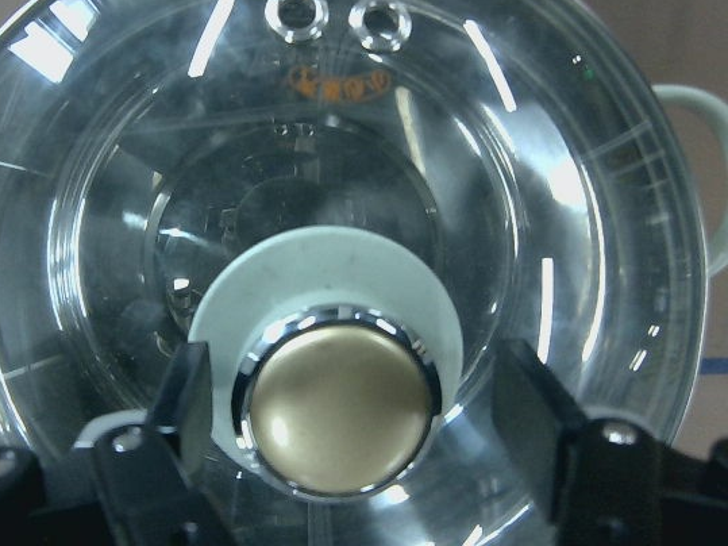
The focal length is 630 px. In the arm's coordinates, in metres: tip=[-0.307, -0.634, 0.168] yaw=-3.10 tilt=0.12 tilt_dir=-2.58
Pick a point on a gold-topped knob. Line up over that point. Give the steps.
Gold-topped knob: at (336, 403)
Where the gripper would land: (352, 372)
Gap right in the picture ~ -0.008 m
Gap up in the picture ~ 0.005 m (as if seen from straight overhead; perspective puts the point's pixel below the landing spot)
Picture right, in the arm's axes = (cos(yaw), sin(yaw)) = (cos(-3.10), sin(-3.10)) = (-0.999, -0.042)
Picture up, in the arm's axes = (-sin(yaw), cos(yaw)) = (0.042, -0.999)
Move = gap right * picture right + gap up * picture up = -0.008 * (-0.999, -0.042) + 0.005 * (0.042, -0.999) = (0.008, -0.005) m
Goal = tip + move = (-0.307, -0.634) + (0.008, -0.005) = (-0.299, -0.639) m
Length of the move = sqrt(0.008**2 + (-0.005)**2) = 0.009 m
Already lined up (within 0.02 m)? 0.009 < 0.02, so yes
